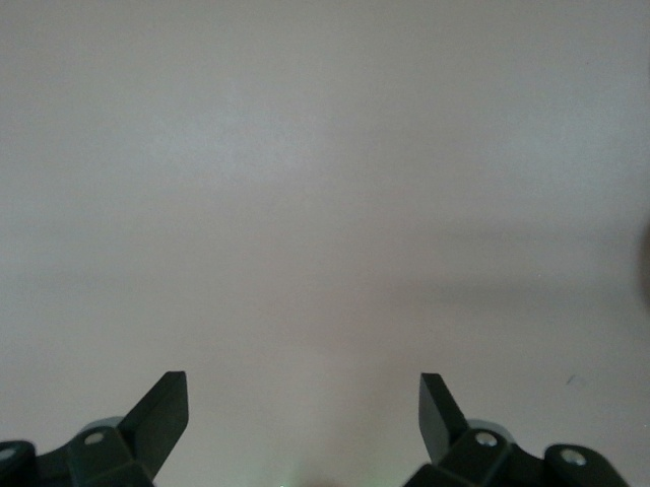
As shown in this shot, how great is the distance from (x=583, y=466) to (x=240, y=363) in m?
0.620

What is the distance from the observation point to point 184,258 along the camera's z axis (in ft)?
2.092

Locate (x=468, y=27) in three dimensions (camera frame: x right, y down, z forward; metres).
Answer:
(0.196, -0.307, 0.544)

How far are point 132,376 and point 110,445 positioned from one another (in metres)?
0.666

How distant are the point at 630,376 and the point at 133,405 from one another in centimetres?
82.2

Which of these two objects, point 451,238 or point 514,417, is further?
point 514,417

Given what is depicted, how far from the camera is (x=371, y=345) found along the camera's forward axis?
63.3cm

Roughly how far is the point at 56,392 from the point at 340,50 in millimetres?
757

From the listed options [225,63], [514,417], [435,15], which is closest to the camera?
[435,15]

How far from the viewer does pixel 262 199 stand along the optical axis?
609 millimetres

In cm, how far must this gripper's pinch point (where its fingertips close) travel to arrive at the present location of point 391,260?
45.7

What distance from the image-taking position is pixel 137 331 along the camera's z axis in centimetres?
66.7

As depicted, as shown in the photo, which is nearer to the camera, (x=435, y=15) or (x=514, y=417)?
(x=435, y=15)

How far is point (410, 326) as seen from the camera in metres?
0.622

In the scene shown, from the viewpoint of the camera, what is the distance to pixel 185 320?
25.81 inches

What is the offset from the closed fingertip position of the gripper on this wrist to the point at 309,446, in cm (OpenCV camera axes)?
(-2.2, 28.1, 51.0)

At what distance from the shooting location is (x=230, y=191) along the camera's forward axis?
2.009 feet

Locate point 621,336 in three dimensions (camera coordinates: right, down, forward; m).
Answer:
(0.448, 0.135, 0.596)

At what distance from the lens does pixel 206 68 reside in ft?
1.920

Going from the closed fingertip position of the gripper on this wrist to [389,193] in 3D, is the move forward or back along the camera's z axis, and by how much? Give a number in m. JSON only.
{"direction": "forward", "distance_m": 0.422}

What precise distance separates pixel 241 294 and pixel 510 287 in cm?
42.1

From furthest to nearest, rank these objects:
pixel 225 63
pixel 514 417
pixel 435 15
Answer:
pixel 514 417, pixel 225 63, pixel 435 15

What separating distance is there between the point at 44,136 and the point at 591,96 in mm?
828

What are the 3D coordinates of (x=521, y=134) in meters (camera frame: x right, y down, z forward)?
(0.277, -0.163, 0.561)

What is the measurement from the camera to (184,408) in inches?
5.98

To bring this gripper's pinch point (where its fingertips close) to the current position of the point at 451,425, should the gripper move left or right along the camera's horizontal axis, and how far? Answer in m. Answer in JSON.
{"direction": "right", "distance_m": 0.046}
